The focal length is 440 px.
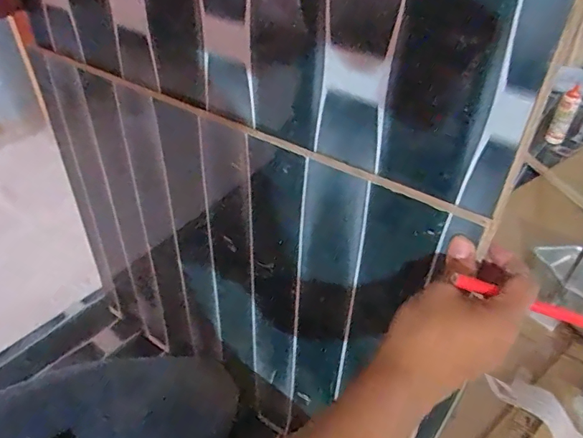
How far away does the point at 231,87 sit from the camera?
425 mm

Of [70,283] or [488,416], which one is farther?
[70,283]

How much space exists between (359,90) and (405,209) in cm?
10.6

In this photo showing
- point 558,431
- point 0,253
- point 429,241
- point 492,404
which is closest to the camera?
point 429,241

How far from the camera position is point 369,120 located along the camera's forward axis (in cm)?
36.0

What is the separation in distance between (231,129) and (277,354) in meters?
0.33

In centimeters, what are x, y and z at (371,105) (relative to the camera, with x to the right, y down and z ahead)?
(6.5, -9.3, 35.0)

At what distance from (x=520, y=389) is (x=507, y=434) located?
0.289 feet

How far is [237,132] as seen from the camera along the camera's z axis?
439mm

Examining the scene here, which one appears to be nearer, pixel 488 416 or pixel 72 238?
pixel 488 416

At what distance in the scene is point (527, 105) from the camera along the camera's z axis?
0.27 meters

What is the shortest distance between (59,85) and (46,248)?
0.88 meters

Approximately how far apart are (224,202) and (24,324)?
107.2cm

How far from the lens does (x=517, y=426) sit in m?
0.71

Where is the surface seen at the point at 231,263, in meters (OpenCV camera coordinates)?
(-0.076, 0.057, 0.566)

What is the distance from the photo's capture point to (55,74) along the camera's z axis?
1.955ft

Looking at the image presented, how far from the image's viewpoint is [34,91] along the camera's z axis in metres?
1.37

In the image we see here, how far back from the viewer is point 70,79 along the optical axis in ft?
1.88

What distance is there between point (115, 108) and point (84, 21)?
0.10 meters

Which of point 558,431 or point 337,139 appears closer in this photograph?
point 337,139

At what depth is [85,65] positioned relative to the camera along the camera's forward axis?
1.789 ft

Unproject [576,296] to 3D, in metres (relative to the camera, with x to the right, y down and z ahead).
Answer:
(0.548, 0.148, 0.817)

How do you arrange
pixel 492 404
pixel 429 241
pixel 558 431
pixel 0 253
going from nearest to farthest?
pixel 429 241 < pixel 558 431 < pixel 492 404 < pixel 0 253
